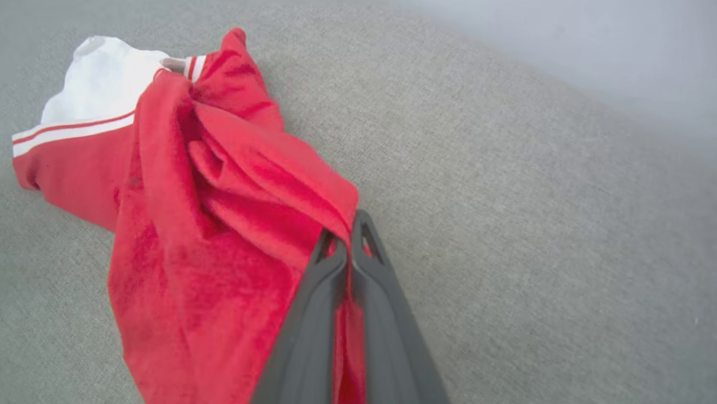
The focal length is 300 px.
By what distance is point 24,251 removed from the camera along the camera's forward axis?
20.7cm

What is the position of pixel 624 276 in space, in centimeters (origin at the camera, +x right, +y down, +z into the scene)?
(17.7, 5.0, 19.8)

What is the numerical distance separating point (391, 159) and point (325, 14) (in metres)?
0.172

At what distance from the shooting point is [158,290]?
0.175m

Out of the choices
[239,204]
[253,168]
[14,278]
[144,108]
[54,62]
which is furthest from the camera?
[54,62]

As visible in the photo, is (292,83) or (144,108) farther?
(292,83)

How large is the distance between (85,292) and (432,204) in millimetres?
255

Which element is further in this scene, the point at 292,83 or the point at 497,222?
the point at 292,83

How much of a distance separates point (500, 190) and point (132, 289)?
254 millimetres

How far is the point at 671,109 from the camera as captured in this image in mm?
351

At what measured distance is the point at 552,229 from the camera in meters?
0.208

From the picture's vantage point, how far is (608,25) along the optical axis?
324mm

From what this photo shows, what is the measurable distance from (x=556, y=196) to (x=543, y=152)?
0.037 meters

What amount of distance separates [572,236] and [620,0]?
28.0 centimetres

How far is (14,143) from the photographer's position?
0.669 ft

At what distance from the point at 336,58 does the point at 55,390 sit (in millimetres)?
329

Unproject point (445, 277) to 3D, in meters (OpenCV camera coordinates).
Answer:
(0.057, 0.049, 0.196)

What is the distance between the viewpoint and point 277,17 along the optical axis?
282 millimetres

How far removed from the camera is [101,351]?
18.6cm

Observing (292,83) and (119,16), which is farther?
(119,16)

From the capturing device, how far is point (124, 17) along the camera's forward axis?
285mm

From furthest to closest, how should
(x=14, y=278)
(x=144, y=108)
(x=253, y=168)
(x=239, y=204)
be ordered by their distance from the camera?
(x=14, y=278) → (x=144, y=108) → (x=239, y=204) → (x=253, y=168)

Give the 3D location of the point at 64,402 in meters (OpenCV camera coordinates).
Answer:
(-0.201, 0.137, 0.181)
